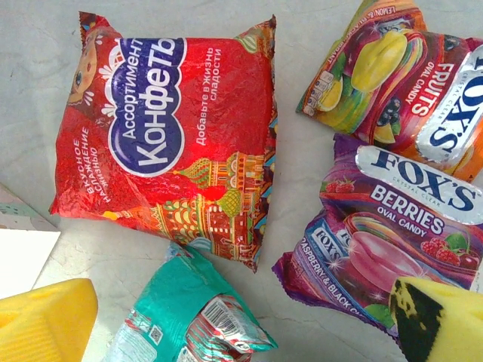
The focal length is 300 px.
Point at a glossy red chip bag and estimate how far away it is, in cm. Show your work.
Position in the image: (173, 143)
Edges: (64, 113), (275, 145)
Size in pixels = sqrt((275 - 64)^2 + (145 - 113)^2) = 213 px
True size ≈ 18.4 cm
Depth = focal length * true size / size in pixels = 300 * 18.4 / 213 = 25.9 cm
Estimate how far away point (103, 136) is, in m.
0.240
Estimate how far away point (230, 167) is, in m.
0.243
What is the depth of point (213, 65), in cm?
23.5
